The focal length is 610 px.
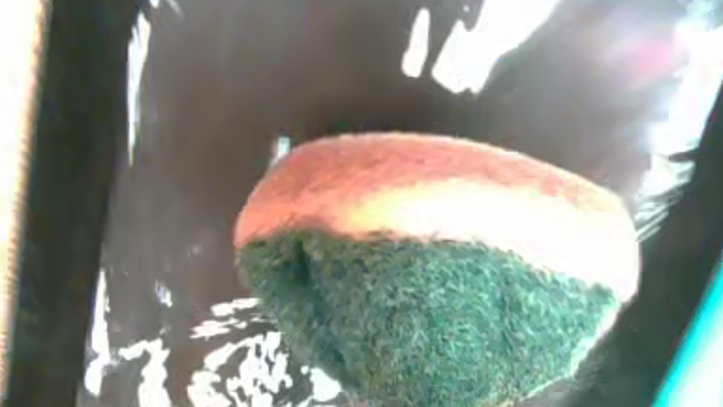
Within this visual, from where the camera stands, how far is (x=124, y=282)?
213 mm

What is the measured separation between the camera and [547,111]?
187mm

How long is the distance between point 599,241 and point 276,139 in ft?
0.412

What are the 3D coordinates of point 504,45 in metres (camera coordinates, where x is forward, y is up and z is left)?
(0.182, 0.048, -0.044)

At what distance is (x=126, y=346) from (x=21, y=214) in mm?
62

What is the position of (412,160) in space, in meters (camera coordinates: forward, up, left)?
(0.090, 0.006, -0.008)

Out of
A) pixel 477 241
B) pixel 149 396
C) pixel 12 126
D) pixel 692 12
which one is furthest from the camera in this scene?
pixel 149 396

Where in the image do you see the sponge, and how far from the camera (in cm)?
(438,284), 8.4 cm

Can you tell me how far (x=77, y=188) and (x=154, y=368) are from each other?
0.226 feet

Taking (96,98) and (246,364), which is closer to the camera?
(96,98)

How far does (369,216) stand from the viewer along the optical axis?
0.289 feet

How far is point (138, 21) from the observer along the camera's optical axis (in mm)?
188

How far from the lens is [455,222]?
8.5cm

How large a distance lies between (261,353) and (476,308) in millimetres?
148

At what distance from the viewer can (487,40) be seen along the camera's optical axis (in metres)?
0.182

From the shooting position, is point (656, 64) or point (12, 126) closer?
point (656, 64)

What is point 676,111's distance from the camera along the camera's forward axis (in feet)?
0.603

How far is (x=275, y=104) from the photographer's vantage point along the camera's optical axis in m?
0.193
